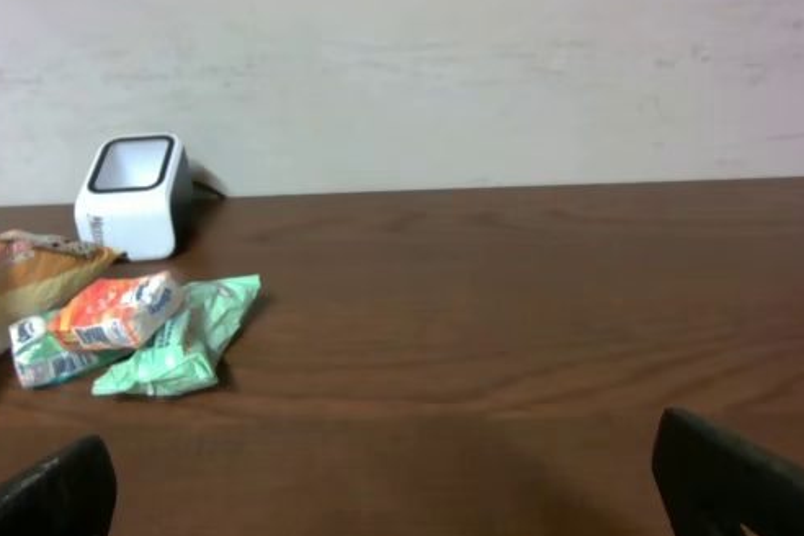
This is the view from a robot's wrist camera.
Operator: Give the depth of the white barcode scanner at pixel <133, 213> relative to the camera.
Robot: approximately 47.0 centimeters
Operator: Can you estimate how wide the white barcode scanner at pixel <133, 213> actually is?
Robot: approximately 10.3 centimeters
